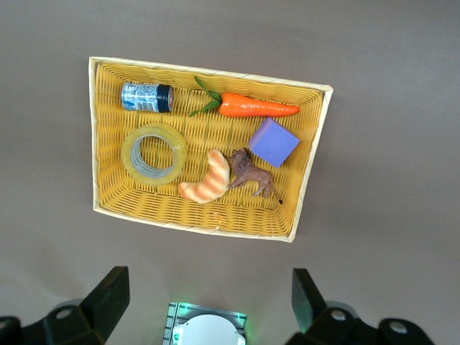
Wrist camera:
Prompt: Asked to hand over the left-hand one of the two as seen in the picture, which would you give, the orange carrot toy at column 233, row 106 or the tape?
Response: The tape

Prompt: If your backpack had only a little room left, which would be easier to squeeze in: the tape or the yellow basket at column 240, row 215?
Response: The tape

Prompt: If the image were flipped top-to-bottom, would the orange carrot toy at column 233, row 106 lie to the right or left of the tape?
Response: Right

